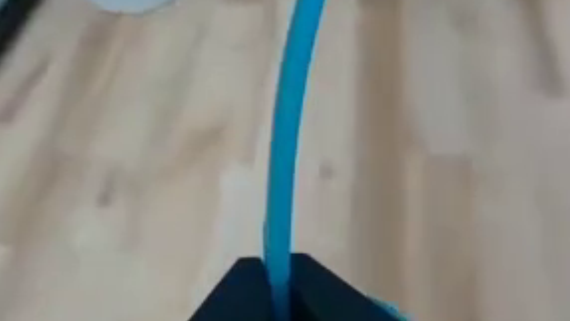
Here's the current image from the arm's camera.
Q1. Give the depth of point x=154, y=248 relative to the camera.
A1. 17.5 in

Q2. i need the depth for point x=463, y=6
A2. 27.4 in

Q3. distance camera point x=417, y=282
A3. 17.1 in

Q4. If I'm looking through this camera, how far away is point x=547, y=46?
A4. 25.1 in

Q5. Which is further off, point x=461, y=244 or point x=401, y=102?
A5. point x=401, y=102

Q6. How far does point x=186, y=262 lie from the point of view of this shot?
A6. 17.2 in

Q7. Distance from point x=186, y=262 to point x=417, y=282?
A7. 6.1 in

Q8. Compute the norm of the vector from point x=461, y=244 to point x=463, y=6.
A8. 12.8 in

